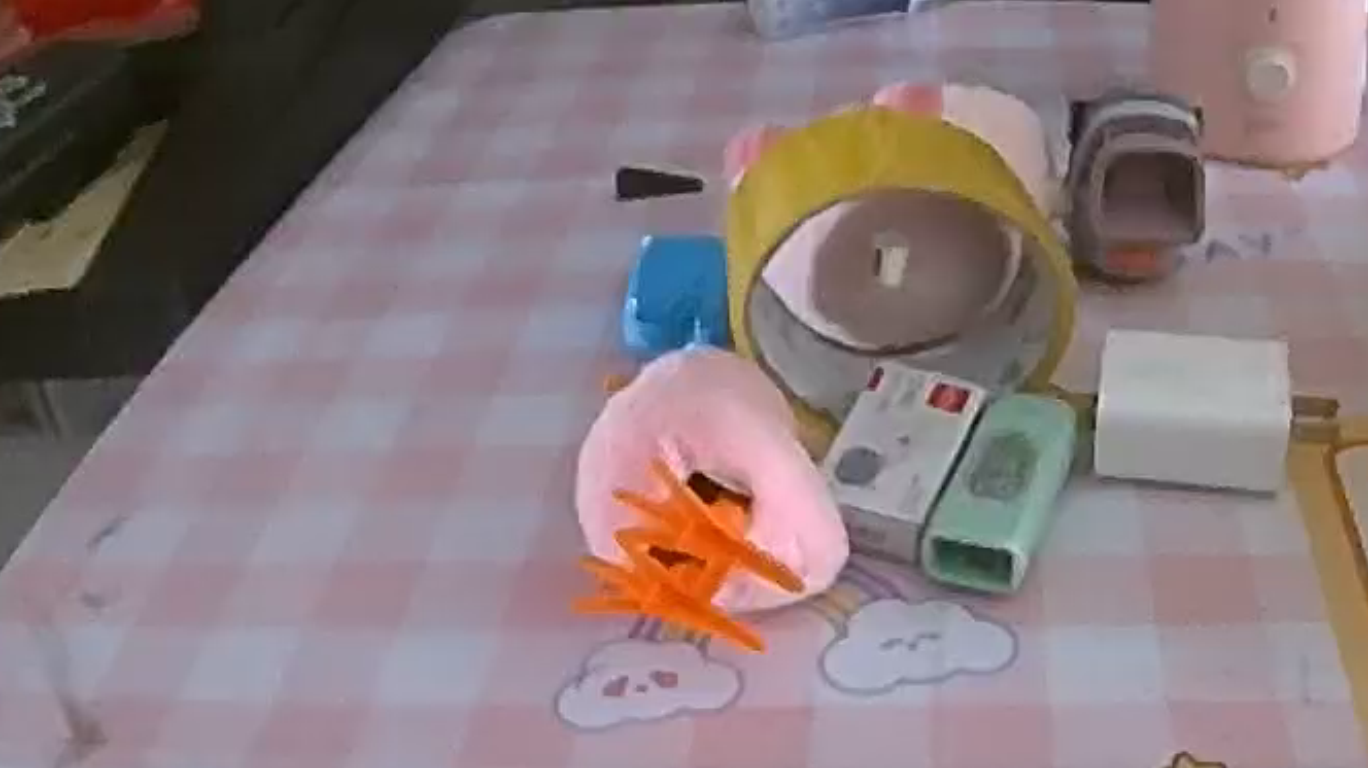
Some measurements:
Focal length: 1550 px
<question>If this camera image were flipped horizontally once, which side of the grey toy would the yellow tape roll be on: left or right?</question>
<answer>right</answer>
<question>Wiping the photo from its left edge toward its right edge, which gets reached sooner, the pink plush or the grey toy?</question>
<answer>the pink plush</answer>
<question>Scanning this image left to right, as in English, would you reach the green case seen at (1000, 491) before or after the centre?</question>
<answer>after</answer>
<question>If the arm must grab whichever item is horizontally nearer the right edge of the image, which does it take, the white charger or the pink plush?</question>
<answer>the white charger</answer>
